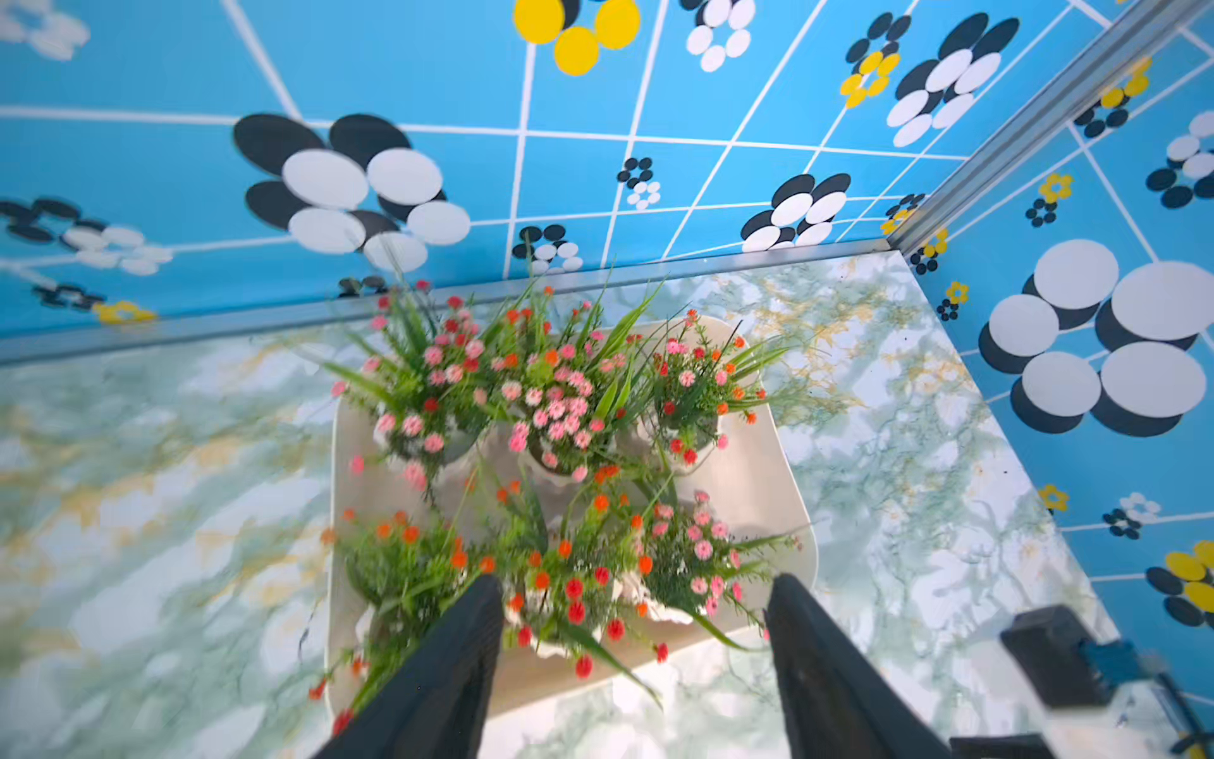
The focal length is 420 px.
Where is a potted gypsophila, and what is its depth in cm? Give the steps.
Position in the image: (702, 370)
Edges: (651, 379), (754, 414)
Size in the image = √((754 - 651)² + (414 - 379)²) = 109 px
Actual size ≈ 8.5 cm
Depth = focal length × actual size / size in the image = 420 × 8.5 / 109 = 32.8 cm
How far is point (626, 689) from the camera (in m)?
0.359
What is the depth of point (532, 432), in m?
0.274
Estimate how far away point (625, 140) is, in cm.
38.6
